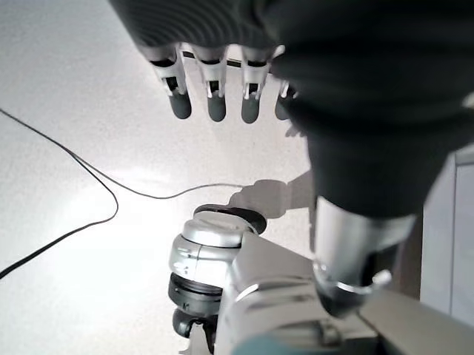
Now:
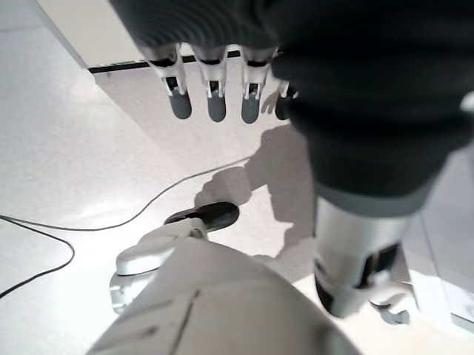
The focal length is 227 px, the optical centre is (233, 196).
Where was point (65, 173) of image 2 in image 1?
[132, 134]
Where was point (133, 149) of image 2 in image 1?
[196, 134]
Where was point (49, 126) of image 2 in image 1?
[135, 90]
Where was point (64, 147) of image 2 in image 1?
[139, 112]
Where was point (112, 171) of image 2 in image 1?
[171, 146]
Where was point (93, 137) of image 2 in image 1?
[167, 112]
